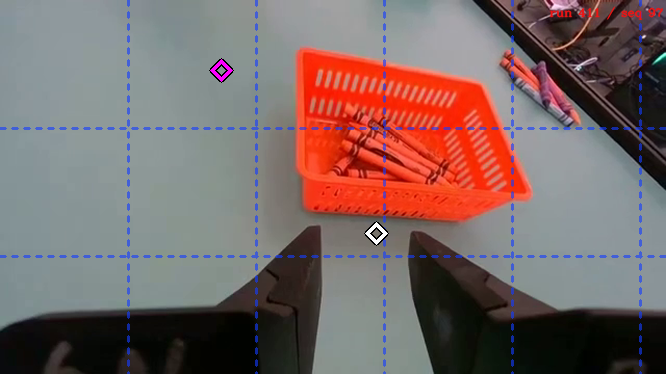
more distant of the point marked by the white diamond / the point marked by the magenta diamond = point marked by the magenta diamond
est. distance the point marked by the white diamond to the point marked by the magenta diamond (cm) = 18.5
